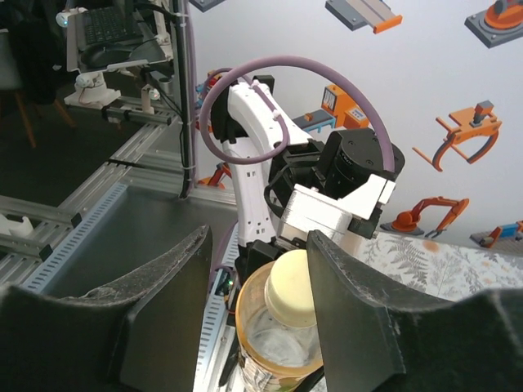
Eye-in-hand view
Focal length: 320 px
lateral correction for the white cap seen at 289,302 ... right
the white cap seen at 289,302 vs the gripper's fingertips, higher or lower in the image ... lower
